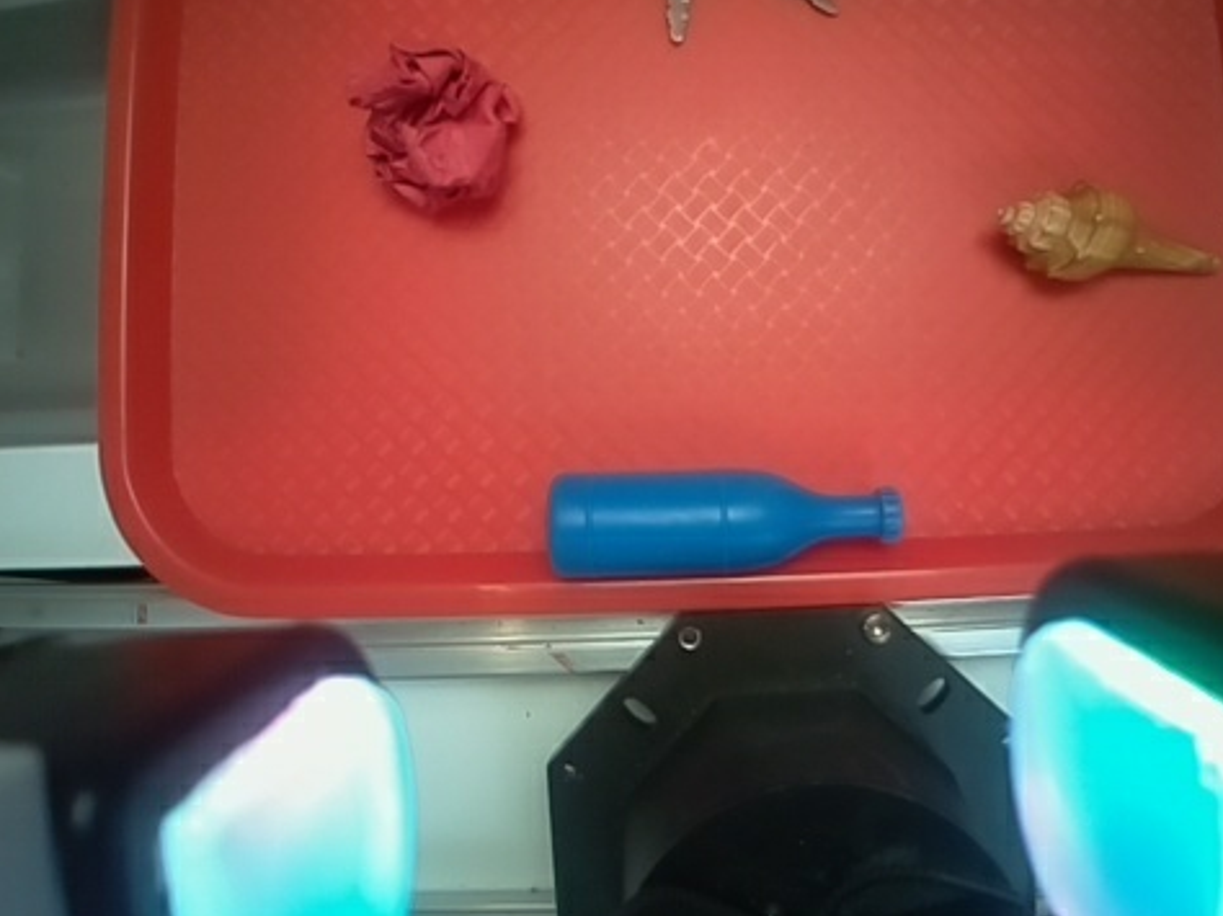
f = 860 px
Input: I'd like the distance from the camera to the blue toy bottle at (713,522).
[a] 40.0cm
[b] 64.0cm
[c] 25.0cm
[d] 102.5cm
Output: c
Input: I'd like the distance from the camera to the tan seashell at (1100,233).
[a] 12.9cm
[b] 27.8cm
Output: b
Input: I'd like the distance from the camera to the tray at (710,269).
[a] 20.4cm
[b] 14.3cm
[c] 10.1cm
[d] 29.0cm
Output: d
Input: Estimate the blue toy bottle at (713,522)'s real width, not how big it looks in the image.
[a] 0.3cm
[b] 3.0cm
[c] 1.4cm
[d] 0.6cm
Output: b
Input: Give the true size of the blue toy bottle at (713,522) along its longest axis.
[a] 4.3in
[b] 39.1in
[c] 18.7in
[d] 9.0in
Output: a
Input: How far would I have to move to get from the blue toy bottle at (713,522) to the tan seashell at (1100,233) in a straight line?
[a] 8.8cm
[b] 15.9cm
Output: b
